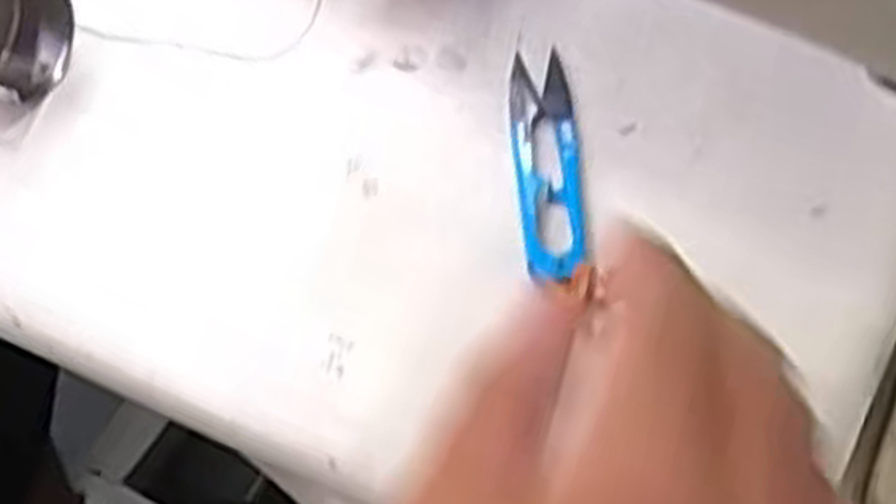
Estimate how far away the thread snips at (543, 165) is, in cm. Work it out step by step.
Edge pixels: (516, 50), (546, 283)
Actual size ≈ 7.9 cm
Size in the image = √((546 - 516)² + (283 - 50)²) = 235 px
Focal length ≈ 1220 px
Depth = focal length · actual size / size in the image = 1220 · 7.9 / 235 = 41.0 cm
